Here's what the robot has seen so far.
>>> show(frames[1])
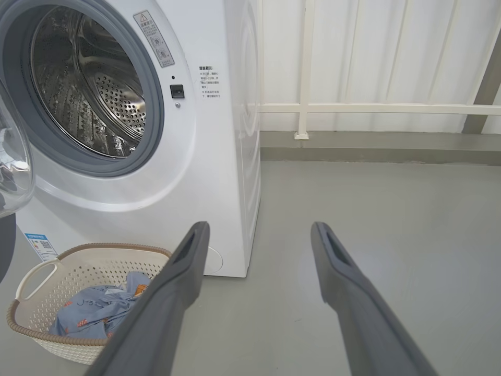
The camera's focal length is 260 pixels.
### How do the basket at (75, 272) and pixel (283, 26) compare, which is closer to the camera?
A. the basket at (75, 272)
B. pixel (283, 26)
A

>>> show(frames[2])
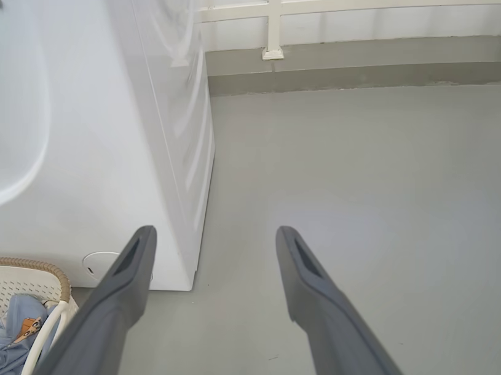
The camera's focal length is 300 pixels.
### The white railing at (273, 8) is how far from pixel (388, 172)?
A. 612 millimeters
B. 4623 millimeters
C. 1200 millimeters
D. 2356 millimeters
A

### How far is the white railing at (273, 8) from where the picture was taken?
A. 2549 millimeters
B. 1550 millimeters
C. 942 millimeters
C

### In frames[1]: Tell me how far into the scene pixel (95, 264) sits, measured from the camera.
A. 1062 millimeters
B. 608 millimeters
B

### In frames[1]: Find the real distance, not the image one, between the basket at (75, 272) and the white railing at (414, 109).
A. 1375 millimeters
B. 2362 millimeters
A

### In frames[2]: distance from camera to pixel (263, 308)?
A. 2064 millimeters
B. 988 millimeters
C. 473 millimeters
C

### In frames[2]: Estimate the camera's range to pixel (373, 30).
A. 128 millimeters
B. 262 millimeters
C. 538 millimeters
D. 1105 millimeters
D

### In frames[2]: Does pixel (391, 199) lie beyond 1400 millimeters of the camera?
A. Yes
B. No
B

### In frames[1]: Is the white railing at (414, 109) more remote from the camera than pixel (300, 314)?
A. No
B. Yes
B

